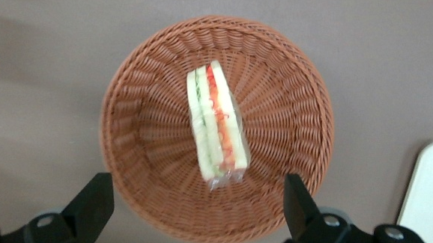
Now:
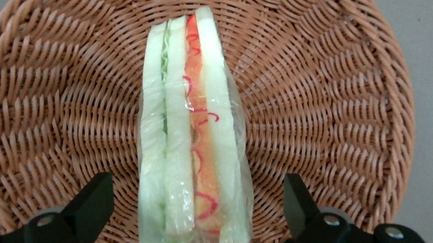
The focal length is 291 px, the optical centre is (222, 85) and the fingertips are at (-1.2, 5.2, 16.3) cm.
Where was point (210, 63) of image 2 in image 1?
[221, 90]
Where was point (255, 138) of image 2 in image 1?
[250, 128]
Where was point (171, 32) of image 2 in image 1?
[199, 76]
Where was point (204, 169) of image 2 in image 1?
[225, 138]
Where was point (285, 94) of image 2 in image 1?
[264, 102]
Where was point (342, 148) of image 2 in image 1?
[301, 130]
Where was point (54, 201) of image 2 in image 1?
[140, 177]
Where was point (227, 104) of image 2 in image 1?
[232, 109]
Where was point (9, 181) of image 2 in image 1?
[120, 164]
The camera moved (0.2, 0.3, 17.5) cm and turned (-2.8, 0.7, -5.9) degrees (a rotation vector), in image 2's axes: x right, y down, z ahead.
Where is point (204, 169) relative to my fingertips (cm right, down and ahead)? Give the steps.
In image 1: (225, 138)
Lens distortion: small
With the camera's turn undone = (225, 138) rotated by (2.8, -0.7, 5.9) degrees = (217, 123)
Disparity in y = 123 − 169 = -46 px
Pixels from centre = 123 − 85 = 38 px
Depth = (focal length × move down − pixels from centre × move ahead) ÷ disparity = (291 × 0.3 − 38 × 17.5) ÷ (-46) = (87.3 − 665) ÷ (-46) = -577.7 ÷ (-46) = 12.6 cm
Right of the camera = (x − centre x) × depth ÷ focal length = (204 − 222) × 12.6 ÷ 291 = -0.8 cm
Down from the camera = (y − centre y) × depth ÷ focal length = (169 − 85) × 12.6 ÷ 291 = 3.6 cm
From the fingertips = (right, down, depth) − fingertips = (-0.8, 3.6, 12.6) − (-1.2, 5.2, 16.3) = (0.4, -1.6, -3.7) cm
Between the fingers? no
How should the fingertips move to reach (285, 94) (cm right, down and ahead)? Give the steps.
In image 1: (264, 102)
Lens distortion: small
With the camera's turn undone = (264, 102) rotated by (2.8, -0.7, 5.9) degrees = (259, 92)
Disparity in x = 259 − 285 = -26 px
Pixels from centre = 259 − 222 = 37 px
Depth = (focal length × move right − pixels from centre × move ahead) ÷ disparity = (291 × 0.2 − 37 × 17.5) ÷ (-26) = (58.2 − 647.5) ÷ (-26) = -589.3 ÷ (-26) = 22.7 cm
Right of the camera = (x − centre x) × depth ÷ focal length = (285 − 222) × 22.7 ÷ 291 = 4.9 cm
Down from the camera = (y − centre y) × depth ÷ focal length = (94 − 85) × 22.7 ÷ 291 = 0.7 cm
From the fingertips = (right, down, depth) − fingertips = (4.9, 0.7, 22.7) − (-1.2, 5.2, 16.3) = (6.1, -4.5, 6.4) cm
Between the fingers? no
